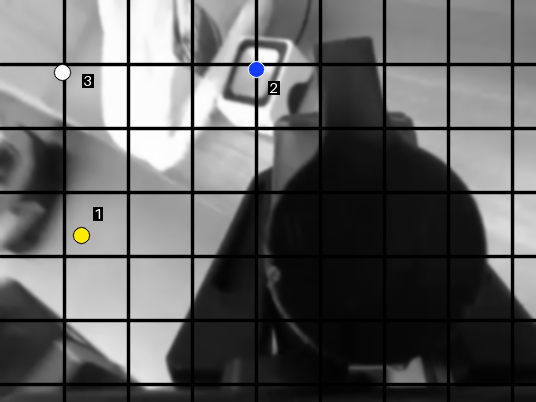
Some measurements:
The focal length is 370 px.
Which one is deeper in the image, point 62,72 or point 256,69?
point 62,72
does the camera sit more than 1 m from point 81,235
yep
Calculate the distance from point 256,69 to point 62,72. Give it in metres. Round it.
roughly 0.63 m
